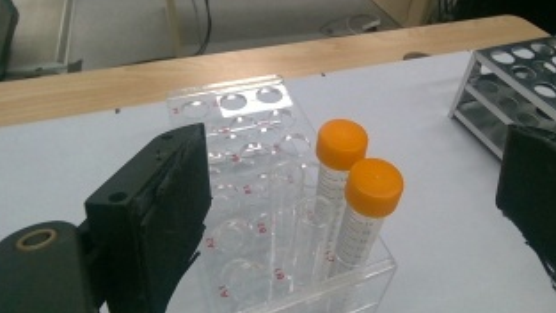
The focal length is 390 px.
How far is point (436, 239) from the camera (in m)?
0.270
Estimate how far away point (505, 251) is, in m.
0.267
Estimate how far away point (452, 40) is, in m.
0.535
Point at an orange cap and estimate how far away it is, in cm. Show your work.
Position in the image: (375, 180)
Endpoints: (365, 213), (382, 161)
Apparent size = √((382 - 365)² + (213 - 161)²) = 55 px
Actual size ≈ 2.1 cm
Distance from the camera = focal length × actual size / apparent size = 390 × 2.1 / 55 = 14.9 cm
